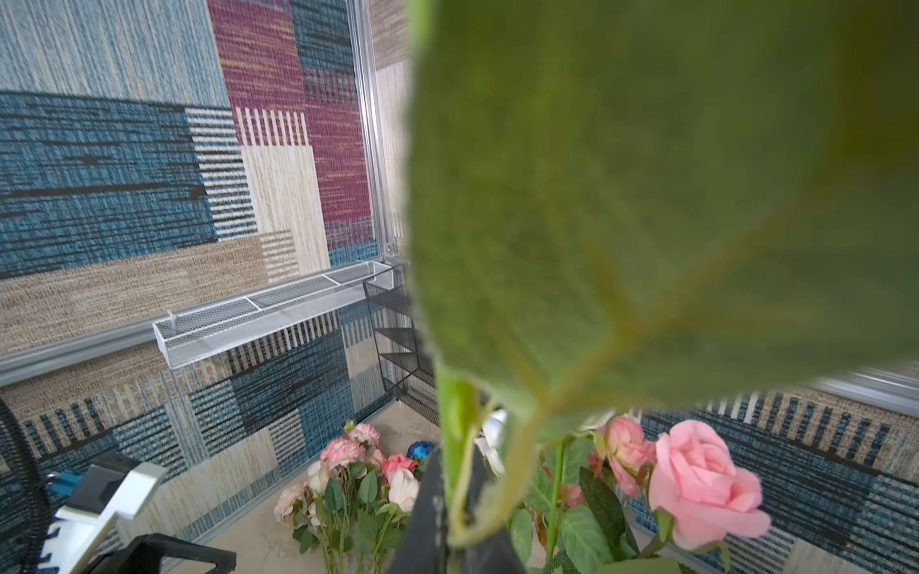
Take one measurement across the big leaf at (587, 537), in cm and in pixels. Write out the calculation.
True span ≈ 2.9 cm
Edges: (565, 550), (601, 530)
Span in the image = √((601 − 565)² + (550 − 530)²) = 41 px
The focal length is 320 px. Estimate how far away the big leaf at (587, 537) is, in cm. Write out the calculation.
Depth = focal length × true span / span in the image = 320 × 2.9 / 41 = 22.6 cm
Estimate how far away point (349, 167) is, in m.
0.78
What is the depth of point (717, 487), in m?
0.17
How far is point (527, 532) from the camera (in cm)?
26.7
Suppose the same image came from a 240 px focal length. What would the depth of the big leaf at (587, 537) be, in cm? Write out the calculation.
Depth = focal length × true span / span in the image = 240 × 2.9 / 41 = 17.0 cm
